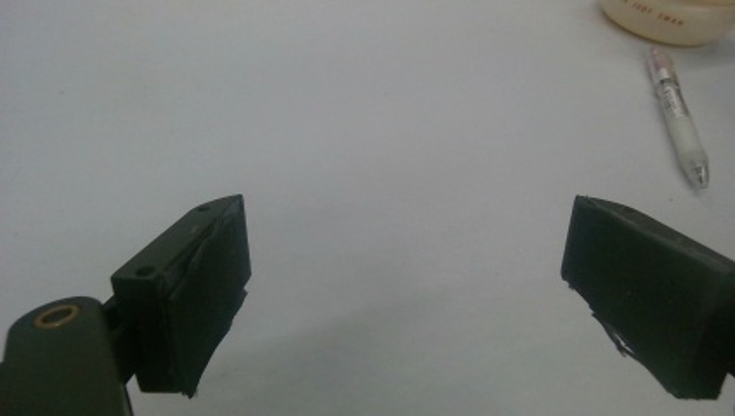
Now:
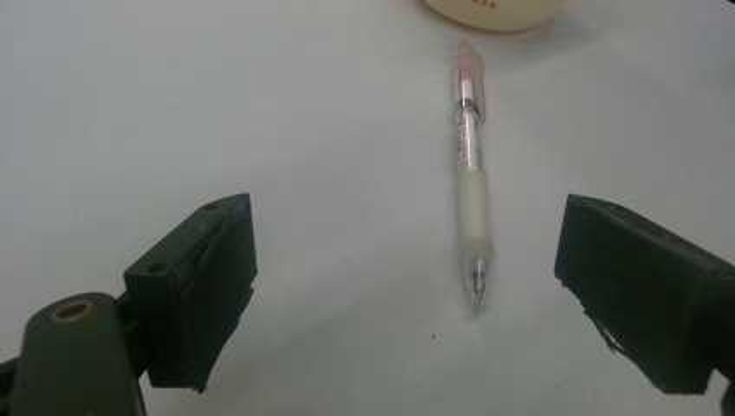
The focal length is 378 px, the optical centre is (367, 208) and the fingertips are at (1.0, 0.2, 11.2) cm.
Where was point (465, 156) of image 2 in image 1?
[674, 109]
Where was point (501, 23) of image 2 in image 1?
[683, 37]
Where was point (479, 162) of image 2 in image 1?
[685, 112]
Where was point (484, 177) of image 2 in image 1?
[690, 122]
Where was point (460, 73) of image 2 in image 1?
[656, 65]
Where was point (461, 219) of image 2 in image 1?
[677, 142]
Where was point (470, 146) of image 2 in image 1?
[677, 104]
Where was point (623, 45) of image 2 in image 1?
out of view
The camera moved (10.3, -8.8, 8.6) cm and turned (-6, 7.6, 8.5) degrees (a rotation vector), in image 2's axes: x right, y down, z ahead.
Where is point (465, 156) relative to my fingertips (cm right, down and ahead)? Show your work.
In image 1: (674, 109)
Lens distortion: small
With the camera's turn undone = (674, 109) rotated by (6, -7.6, -8.5) degrees = (589, 37)
Shift in x = 589 − 465 = 124 px
Pixels from centre = 589 − 367 = 222 px
Depth = (focal length × move right − pixels from centre × move ahead) / shift = (378 × 10.3 − 222 × 8.6) / 124 = (3893.4 − 1909.2) / 124 = 1984.2 / 124 = 16.0 cm
Right of the camera = (x − centre x) × depth / focal length = (465 − 367) × 16.0 / 378 = 4.1 cm
Down from the camera = (y − centre y) × depth / focal length = (156 − 208) × 16.0 / 378 = -2.2 cm
From the fingertips = (right, down, depth) − fingertips = (4.1, -2.2, 16.0) − (1.0, 0.2, 11.2) = (3.1, -2.4, 4.8) cm
Between the fingers? no
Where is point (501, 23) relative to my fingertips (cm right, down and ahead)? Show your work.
In image 1: (683, 37)
Lens distortion: small
With the camera's turn undone = (683, 37) rotated by (6, -7.6, -8.5) degrees = (592, -35)
Shift in x = 592 − 501 = 91 px
Pixels from centre = 592 − 367 = 225 px
Depth = (focal length × move right − pixels from centre × move ahead) / shift = (378 × 10.3 − 225 × 8.6) / 91 = (3893.4 − 1935) / 91 = 1958.4 / 91 = 21.5 cm
Right of the camera ≈ 7.7 cm
Down from the camera ≈ -10.6 cm
From the fingertips = (right, down, depth) − fingertips = (7.7, -10.6, 21.5) − (1.0, 0.2, 11.2) = (6.7, -10.8, 10.3) cm
Between the fingers? no
